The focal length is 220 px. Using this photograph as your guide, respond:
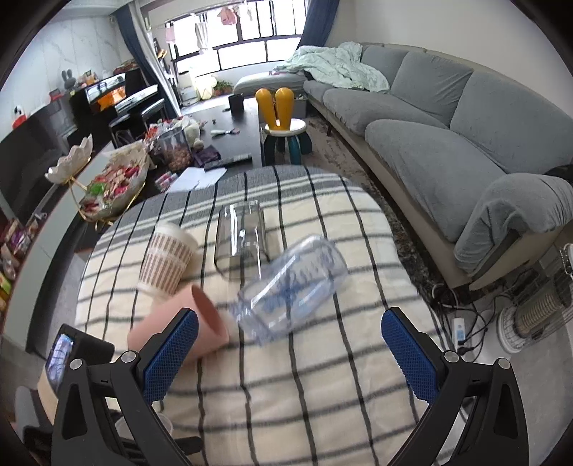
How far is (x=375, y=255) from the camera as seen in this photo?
0.974ft

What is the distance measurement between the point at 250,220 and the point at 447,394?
272mm

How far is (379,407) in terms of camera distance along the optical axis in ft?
0.574

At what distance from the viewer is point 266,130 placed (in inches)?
47.15

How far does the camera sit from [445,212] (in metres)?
0.529

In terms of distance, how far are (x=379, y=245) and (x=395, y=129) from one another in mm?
759

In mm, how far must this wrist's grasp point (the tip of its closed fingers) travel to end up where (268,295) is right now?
81

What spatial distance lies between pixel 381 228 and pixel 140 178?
2.063ft

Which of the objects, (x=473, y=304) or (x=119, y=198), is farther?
(x=473, y=304)

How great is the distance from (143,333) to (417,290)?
1.108ft

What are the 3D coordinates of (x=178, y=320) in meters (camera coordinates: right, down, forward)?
(-0.052, 0.034, 0.090)

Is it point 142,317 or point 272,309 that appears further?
point 142,317

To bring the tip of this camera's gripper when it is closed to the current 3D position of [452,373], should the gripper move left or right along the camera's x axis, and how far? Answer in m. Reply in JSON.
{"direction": "right", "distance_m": 0.056}

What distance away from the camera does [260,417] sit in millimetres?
180

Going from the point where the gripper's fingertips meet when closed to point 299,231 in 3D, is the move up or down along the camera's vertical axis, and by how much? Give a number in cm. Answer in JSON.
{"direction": "up", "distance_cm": 6.0}

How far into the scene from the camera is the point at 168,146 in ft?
2.027

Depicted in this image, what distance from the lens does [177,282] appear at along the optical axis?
0.271 meters

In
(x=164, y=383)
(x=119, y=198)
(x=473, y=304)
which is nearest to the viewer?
(x=164, y=383)

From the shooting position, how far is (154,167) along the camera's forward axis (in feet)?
2.302

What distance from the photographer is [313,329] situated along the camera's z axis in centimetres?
24.2

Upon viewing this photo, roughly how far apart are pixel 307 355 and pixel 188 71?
494.9cm

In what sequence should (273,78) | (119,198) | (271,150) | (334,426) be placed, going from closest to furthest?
(334,426), (119,198), (271,150), (273,78)

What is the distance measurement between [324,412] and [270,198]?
1.111ft

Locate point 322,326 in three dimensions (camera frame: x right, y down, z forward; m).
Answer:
(0.038, 0.093, 0.243)

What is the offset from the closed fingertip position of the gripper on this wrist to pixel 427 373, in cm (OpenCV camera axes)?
(5.0, 1.0, -7.0)

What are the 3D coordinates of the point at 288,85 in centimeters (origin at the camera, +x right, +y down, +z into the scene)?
(-1.0, -165.6, 182.4)
